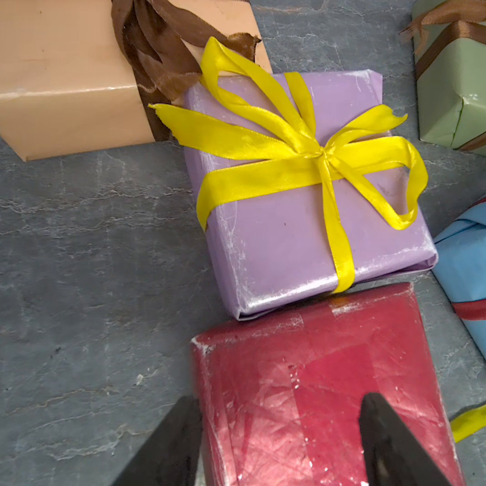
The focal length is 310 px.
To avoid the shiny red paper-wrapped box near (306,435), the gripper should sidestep left.
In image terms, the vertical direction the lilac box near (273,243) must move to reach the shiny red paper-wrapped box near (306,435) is down.
